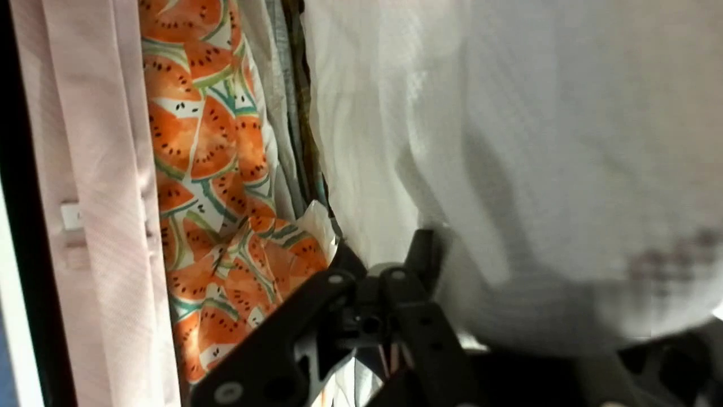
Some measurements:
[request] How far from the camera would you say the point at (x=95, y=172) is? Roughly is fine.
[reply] around 27 centimeters
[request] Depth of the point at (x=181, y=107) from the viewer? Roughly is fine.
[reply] around 49 centimeters
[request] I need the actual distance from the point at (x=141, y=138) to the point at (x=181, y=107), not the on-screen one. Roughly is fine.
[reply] around 22 centimeters
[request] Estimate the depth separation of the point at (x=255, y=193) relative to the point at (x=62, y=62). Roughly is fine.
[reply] around 29 centimeters
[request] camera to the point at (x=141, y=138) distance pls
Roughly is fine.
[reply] around 28 centimeters
